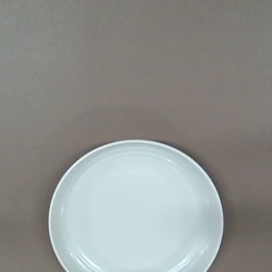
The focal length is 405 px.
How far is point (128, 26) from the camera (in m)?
0.433
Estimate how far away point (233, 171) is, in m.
0.467
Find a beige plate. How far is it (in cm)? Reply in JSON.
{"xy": [136, 222], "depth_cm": 47.9}
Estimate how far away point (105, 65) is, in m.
0.442
